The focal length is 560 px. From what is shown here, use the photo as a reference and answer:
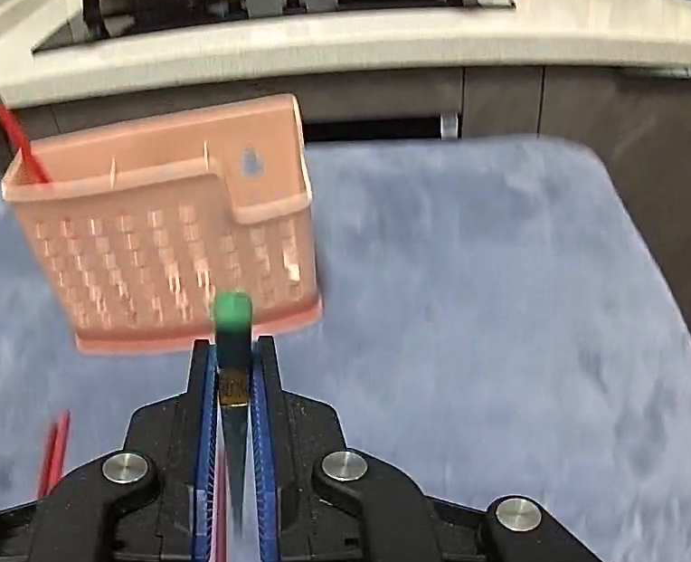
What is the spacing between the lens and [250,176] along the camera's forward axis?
37.4cm

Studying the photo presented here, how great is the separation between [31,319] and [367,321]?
0.27 m

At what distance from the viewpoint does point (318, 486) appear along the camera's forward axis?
0.08 meters

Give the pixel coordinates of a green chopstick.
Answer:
(232, 311)

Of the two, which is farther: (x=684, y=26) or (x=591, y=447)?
(x=684, y=26)

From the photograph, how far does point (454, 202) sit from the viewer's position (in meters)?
0.49

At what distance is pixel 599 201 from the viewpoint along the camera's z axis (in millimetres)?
489

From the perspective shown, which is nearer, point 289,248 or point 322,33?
point 289,248

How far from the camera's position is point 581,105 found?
0.75 meters

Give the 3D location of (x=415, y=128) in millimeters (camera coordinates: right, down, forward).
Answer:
(104, -212, 773)

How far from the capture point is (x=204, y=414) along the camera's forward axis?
9.1cm

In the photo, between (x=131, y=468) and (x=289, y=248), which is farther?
(x=289, y=248)

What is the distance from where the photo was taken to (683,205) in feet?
2.89

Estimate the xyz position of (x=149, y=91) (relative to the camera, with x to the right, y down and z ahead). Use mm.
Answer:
(-264, -259, 703)

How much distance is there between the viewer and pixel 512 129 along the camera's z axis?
2.548 feet

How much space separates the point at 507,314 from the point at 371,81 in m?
0.43

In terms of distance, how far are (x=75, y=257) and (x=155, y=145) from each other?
9.1 cm

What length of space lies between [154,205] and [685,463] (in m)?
0.37
